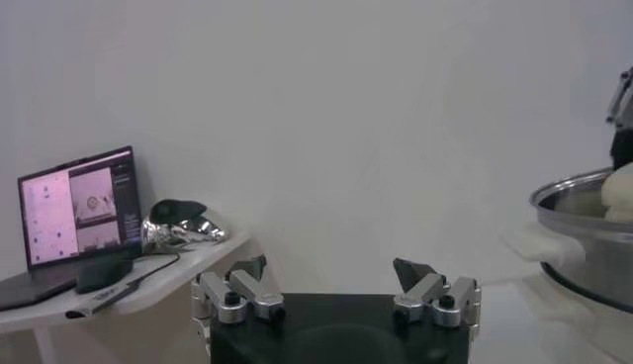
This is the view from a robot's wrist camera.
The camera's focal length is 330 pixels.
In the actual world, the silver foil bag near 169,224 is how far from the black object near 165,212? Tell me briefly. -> roughly 1 inch
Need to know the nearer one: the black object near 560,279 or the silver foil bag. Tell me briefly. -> The black object is closer.
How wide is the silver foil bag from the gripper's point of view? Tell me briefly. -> Roughly 4 inches.
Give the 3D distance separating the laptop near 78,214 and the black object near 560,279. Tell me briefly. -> I get 38 inches.
